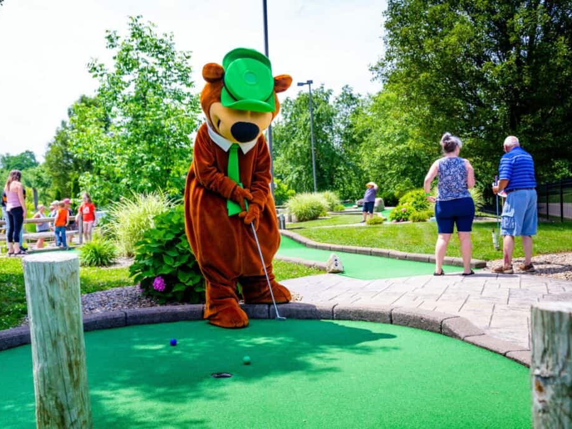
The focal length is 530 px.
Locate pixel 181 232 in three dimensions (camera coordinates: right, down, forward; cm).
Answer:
(-127, 22, 642)

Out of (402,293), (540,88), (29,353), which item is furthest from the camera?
(540,88)

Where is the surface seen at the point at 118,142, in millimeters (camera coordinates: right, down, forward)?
(-5723, -2466, 17991)

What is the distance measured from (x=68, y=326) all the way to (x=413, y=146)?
20.0 meters

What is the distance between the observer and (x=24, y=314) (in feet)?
19.6

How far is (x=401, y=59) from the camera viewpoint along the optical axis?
17.7 m

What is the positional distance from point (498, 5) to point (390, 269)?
1093 centimetres

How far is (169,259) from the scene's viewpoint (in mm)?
6189

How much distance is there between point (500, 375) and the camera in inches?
134

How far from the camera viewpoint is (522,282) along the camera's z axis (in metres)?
6.84

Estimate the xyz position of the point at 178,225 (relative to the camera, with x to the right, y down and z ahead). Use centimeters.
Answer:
(-133, 14, 649)

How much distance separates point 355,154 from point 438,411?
4143 cm

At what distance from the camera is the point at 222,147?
5.39 meters

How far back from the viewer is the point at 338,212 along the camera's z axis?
30418mm

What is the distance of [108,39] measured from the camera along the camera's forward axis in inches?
733

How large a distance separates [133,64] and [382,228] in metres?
10.5

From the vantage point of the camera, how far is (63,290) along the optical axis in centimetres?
223

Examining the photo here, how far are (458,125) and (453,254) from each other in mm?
8504

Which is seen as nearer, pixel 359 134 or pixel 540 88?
pixel 540 88

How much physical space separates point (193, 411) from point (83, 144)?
1693cm

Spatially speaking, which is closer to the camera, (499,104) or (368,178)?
(499,104)

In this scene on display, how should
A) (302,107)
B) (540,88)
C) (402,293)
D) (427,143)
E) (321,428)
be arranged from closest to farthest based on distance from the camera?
(321,428) → (402,293) → (540,88) → (427,143) → (302,107)

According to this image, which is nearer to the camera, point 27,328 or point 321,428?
point 321,428
